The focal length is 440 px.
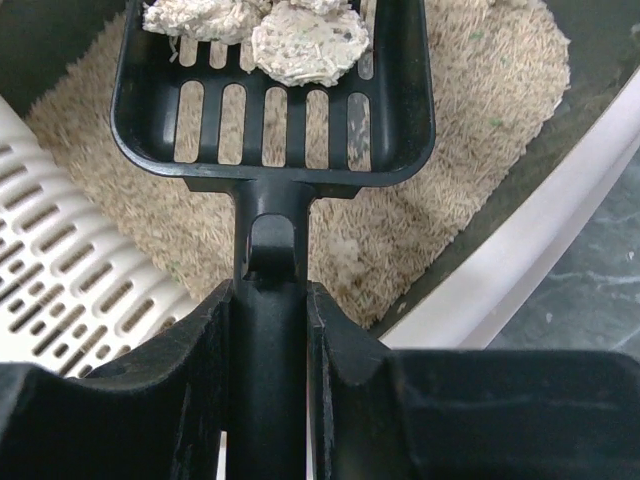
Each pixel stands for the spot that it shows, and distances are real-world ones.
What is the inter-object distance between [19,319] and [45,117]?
132mm

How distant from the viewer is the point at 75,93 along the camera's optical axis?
24.0cm

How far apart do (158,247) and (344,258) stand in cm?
10.1

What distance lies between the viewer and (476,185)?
0.24 metres

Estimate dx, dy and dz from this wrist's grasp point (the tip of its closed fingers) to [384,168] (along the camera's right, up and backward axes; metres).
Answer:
(0.038, 0.043, -0.007)

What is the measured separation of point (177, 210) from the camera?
0.23 metres

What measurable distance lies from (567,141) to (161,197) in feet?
0.63

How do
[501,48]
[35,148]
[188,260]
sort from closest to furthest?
[35,148] → [188,260] → [501,48]

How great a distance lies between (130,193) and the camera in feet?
0.77

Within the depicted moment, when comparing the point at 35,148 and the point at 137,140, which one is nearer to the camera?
the point at 137,140

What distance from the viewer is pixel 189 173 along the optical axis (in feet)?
0.41

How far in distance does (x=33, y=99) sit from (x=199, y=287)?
14.5 cm

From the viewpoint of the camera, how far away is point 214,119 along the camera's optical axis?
0.507ft

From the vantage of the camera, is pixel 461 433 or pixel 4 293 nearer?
pixel 461 433

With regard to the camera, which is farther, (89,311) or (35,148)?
(35,148)

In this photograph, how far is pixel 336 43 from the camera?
0.501ft

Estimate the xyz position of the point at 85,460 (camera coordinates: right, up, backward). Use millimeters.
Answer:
(-25, -23, -43)

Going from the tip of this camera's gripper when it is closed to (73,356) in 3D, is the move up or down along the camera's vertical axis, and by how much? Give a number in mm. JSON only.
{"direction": "down", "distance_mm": 28}

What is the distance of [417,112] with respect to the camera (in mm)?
148

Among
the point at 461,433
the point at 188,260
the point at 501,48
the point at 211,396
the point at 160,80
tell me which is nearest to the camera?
the point at 461,433

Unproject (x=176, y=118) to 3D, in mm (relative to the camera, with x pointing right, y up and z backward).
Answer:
(-52, 44, -152)

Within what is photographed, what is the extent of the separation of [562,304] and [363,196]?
13.0cm

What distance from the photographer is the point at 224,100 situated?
0.530 feet

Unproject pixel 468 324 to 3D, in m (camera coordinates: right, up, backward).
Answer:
(0.051, -0.029, -0.154)

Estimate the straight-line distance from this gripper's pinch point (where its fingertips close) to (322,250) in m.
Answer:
0.09

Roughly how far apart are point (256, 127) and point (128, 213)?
0.12 m

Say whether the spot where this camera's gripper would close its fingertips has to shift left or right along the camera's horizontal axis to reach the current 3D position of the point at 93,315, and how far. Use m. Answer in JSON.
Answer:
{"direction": "left", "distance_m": 0.076}
